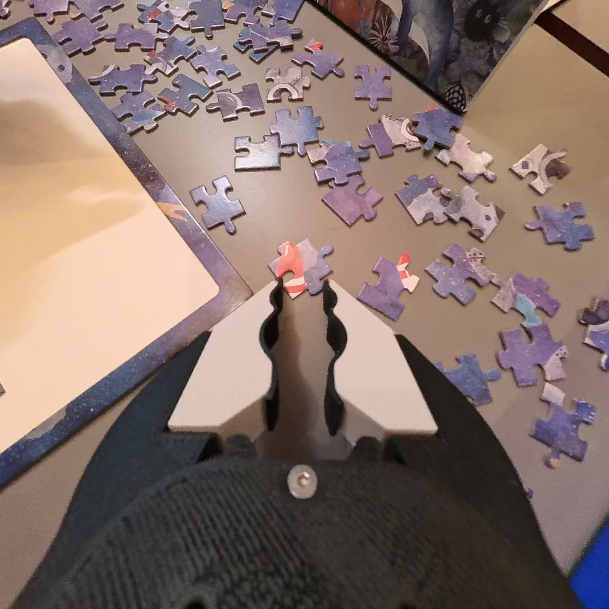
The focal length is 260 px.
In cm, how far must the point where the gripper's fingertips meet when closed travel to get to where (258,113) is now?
13.4

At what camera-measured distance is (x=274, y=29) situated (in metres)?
0.202

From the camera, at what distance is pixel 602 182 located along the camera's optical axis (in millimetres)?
173

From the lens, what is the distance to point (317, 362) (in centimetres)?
14.5

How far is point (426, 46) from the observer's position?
0.579 feet

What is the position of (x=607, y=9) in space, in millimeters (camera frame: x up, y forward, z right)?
(244, 211, 250)

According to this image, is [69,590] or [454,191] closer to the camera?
[69,590]

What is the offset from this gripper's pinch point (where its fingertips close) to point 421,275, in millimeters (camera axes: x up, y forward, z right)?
(3, 6, 72)

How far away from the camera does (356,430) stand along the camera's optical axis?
0.071m

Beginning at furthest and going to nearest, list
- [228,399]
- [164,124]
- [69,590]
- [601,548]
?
[164,124] > [601,548] > [228,399] > [69,590]

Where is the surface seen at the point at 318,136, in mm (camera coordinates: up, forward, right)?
(119, 181, 10)

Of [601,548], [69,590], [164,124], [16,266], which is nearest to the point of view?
[69,590]

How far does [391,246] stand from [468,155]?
89 millimetres

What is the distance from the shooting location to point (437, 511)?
4.6 centimetres

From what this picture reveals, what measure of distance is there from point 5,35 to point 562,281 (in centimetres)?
44.3

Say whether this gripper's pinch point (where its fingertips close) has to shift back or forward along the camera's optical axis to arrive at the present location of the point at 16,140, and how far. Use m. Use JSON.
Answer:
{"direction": "forward", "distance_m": 0.026}

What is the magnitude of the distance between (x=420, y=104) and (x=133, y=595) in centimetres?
26.6

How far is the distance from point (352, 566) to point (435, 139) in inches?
8.81

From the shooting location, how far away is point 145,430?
6.2 cm

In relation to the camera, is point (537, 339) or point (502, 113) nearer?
point (537, 339)

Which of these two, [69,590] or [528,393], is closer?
[69,590]

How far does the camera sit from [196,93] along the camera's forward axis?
0.620 ft

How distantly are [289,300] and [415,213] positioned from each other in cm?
10.1

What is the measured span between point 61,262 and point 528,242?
0.293m

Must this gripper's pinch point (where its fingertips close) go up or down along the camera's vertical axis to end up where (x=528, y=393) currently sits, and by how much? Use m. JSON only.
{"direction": "down", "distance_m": 0.064}

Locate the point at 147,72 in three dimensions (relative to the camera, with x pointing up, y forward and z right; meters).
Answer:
(0.177, 0.194, -0.119)

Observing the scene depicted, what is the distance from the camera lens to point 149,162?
0.576 feet
